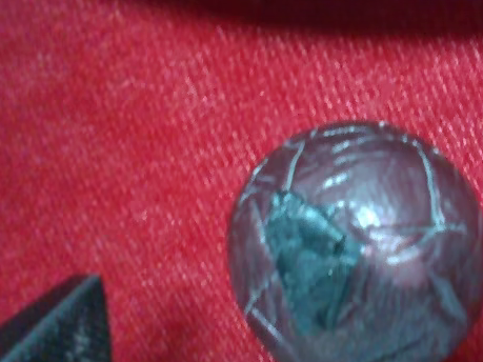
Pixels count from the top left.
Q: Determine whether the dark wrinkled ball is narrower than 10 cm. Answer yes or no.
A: yes
